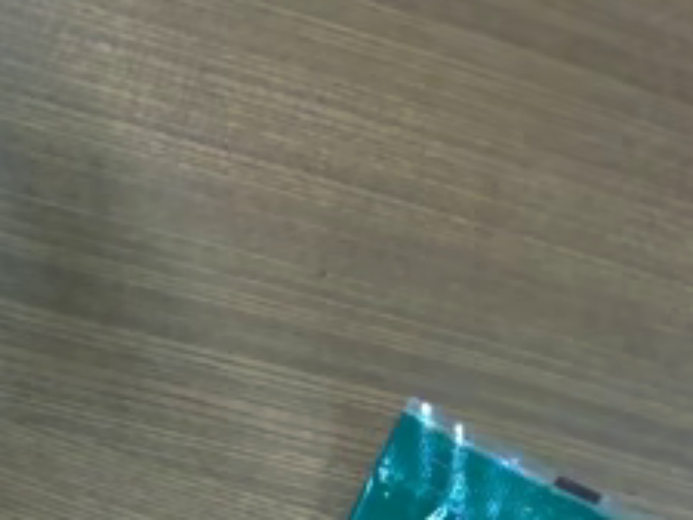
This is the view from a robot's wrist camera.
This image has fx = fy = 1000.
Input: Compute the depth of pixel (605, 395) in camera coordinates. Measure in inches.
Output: I'd estimate 13.5 inches.
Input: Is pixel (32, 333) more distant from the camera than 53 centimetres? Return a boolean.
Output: false
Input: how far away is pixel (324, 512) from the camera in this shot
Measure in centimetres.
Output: 30.3 centimetres from the camera.
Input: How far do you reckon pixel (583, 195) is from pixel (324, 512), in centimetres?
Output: Best guess: 14.9 centimetres.
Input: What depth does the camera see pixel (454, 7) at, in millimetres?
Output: 383 millimetres from the camera.
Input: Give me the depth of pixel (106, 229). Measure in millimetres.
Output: Estimated at 316 millimetres.
